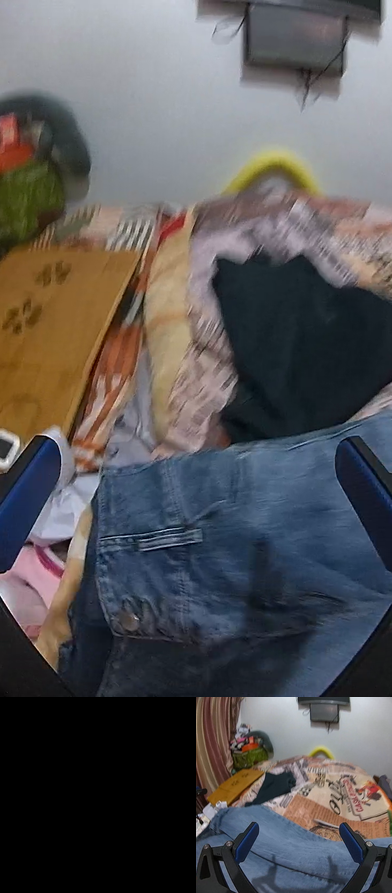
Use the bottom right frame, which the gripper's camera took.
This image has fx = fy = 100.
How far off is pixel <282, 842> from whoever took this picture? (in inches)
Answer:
~8.5 inches
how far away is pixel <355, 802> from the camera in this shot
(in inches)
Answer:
~14.8 inches
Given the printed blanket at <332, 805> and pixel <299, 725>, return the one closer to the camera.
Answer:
The printed blanket at <332, 805>
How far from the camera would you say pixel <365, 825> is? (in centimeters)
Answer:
~27.5 centimeters
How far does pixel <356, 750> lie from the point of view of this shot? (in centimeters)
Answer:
~107.6 centimeters
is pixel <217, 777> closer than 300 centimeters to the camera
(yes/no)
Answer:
Yes
